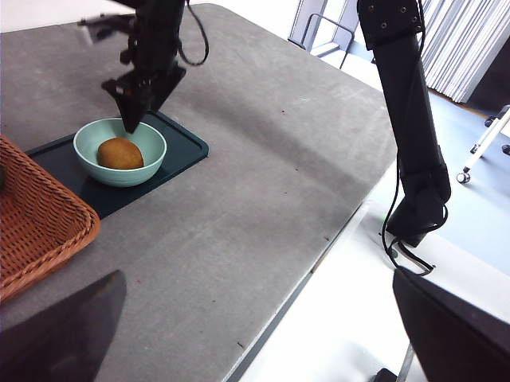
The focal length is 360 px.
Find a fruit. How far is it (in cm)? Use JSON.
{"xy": [120, 153], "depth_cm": 51.1}
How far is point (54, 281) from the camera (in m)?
0.41
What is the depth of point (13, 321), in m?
0.36
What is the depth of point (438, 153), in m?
0.52
